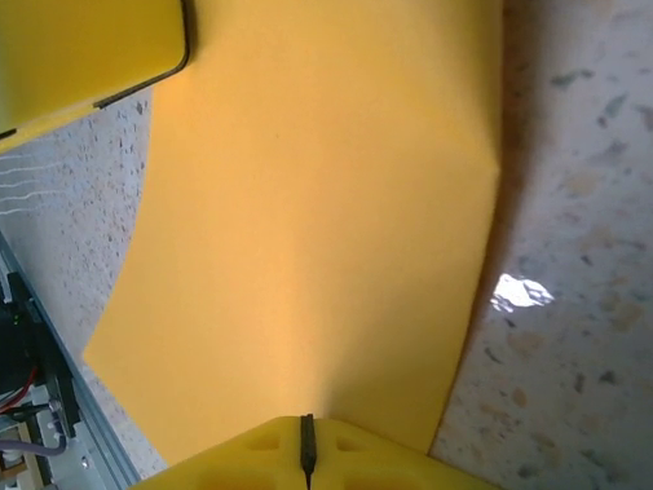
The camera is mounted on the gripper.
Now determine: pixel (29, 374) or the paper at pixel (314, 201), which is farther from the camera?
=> Pixel (29, 374)
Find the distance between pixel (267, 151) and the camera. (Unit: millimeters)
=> Roughly 89 mm
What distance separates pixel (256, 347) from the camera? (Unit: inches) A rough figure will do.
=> Roughly 4 in
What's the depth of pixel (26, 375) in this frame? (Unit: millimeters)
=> Roughly 408 mm
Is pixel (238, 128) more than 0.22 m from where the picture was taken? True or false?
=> False
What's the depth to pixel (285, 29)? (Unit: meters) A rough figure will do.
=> Roughly 0.08 m
